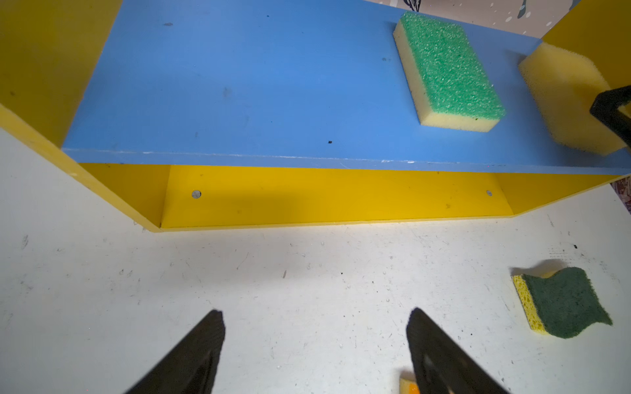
### If a tape measure were stretched from the yellow sponge seen at 564,78 to the green-topped sponge seen at 456,100, which way would it unroll in the image, left or right?
(a) right
(b) left
(b) left

### After rotating the photo 90 degrees clockwise, is the green-topped sponge seen at 456,100 lower or higher than the yellow sponge seen at 564,78?
(a) lower
(b) higher
(b) higher

